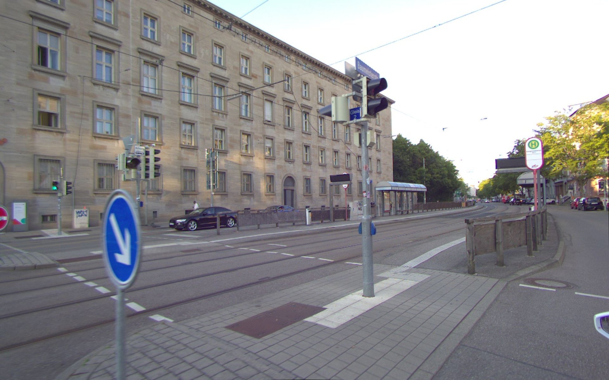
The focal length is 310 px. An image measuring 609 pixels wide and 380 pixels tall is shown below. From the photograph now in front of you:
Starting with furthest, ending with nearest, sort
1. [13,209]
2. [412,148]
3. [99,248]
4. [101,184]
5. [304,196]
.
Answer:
[412,148]
[304,196]
[101,184]
[13,209]
[99,248]

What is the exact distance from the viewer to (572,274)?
6.30 metres

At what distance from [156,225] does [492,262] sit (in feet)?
70.9

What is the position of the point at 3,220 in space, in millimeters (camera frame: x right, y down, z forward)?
(-8043, 729, 8267)

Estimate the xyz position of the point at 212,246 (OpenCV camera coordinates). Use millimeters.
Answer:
(-3366, 1854, 11137)

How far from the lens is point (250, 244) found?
11.2 m

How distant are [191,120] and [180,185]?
601 centimetres

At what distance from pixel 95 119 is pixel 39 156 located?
434 cm

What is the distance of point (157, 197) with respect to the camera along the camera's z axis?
26.6 metres

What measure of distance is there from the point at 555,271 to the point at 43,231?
81.4ft

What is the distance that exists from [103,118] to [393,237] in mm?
23212

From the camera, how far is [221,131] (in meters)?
31.9

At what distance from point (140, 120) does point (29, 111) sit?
681cm

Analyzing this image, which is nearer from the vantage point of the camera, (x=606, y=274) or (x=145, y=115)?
(x=606, y=274)

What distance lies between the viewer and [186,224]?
19513 mm

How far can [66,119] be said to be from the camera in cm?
2188

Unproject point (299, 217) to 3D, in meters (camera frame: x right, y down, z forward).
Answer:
(-0.45, 1.51, 19.90)

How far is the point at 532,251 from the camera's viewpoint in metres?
8.11

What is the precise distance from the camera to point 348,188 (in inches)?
1950

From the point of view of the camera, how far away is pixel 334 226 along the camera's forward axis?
55.8ft

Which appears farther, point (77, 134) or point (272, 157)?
point (272, 157)

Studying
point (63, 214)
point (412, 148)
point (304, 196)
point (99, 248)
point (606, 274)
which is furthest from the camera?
point (412, 148)

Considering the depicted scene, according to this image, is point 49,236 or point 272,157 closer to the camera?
point 49,236
